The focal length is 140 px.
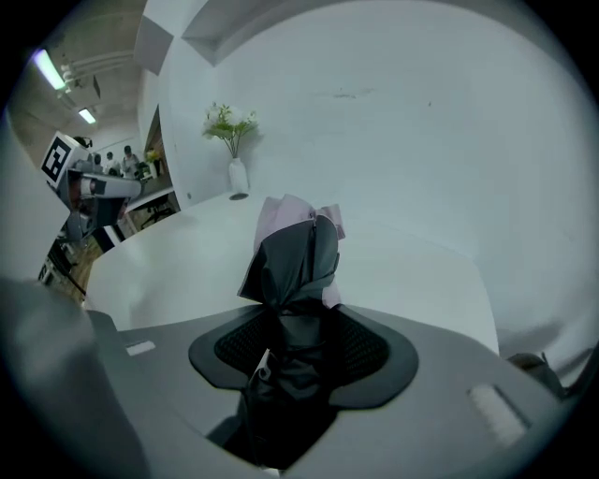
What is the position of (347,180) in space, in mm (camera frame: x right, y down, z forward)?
(113, -139, 323)

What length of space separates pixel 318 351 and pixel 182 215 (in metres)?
0.49

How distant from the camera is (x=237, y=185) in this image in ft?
1.55

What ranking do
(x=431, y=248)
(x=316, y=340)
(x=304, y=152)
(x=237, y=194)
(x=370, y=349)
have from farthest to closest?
(x=237, y=194) > (x=304, y=152) > (x=431, y=248) > (x=316, y=340) > (x=370, y=349)

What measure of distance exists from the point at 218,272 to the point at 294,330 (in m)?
0.17

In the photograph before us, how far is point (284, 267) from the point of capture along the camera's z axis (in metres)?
0.11

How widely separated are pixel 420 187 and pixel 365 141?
154mm

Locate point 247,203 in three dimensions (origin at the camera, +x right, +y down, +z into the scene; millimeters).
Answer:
(-167, -104, 416)

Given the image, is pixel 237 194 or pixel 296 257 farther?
pixel 237 194

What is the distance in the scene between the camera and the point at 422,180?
0.23 metres

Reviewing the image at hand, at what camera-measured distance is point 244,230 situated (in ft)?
0.98

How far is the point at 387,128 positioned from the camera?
22.0cm

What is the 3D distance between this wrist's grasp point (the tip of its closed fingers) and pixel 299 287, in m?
0.01

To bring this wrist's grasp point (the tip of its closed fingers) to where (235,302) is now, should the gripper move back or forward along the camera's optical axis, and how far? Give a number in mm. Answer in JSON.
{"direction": "forward", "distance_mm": 62}

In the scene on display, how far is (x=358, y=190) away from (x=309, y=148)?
16.9 centimetres

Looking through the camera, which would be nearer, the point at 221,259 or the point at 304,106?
the point at 221,259

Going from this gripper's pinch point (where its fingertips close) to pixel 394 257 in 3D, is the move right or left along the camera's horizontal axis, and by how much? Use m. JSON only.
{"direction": "right", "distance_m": 0.184}

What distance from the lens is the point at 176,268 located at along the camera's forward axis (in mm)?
202

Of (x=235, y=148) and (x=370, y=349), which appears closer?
(x=370, y=349)

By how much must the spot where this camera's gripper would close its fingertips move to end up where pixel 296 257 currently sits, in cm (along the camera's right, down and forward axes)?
(0.3, -3.7, 0.4)

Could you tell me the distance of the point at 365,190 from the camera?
1.021 ft

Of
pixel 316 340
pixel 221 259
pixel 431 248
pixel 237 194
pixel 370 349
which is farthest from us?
pixel 237 194

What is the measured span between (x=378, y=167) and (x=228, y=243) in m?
0.35

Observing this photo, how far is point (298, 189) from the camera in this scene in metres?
0.42

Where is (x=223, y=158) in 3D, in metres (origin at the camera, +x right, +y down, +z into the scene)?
(-0.349, -0.350, 0.538)

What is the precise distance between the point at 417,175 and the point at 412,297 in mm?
239

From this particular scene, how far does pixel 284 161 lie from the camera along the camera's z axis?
1.295ft
